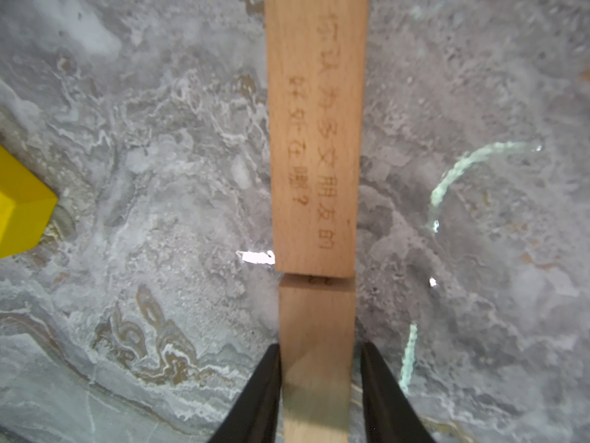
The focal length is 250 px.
### distance gripper fingertips→the wooden block at 315,30 in centimeters? Leave out the unit.
9.9

